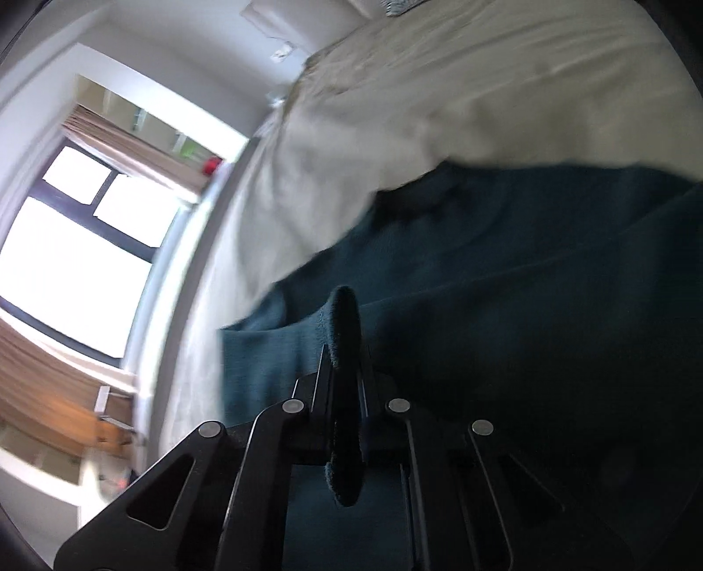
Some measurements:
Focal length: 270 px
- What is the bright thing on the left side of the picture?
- A window
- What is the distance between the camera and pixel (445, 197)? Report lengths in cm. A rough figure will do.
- About 21cm
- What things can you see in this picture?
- A dark teal garment on a beige bed, a black gripper, and a window with brownish curtains.
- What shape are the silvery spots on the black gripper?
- Round
